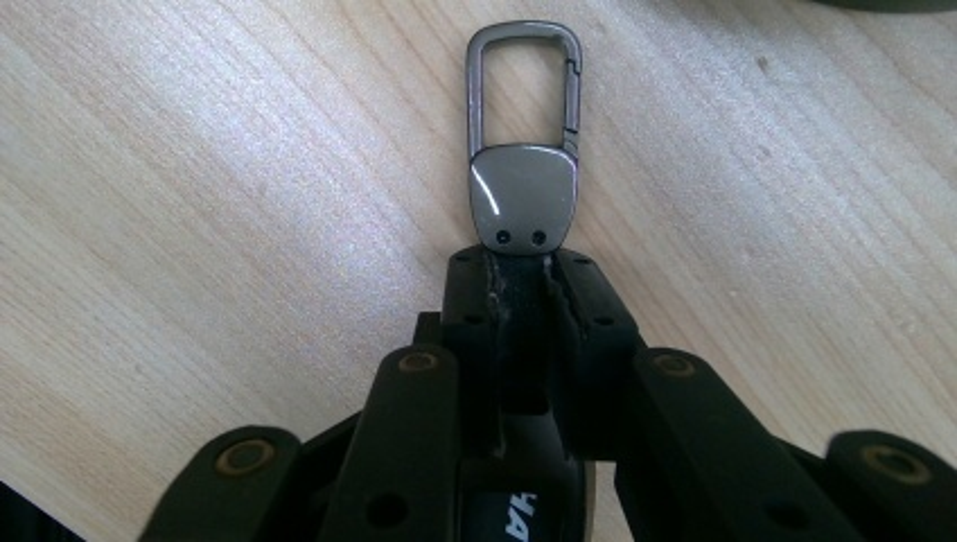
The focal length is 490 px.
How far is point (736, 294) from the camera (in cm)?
11.0
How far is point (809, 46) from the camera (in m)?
0.10
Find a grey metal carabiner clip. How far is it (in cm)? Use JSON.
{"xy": [522, 175], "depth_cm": 8.1}
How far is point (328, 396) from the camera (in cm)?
11.8
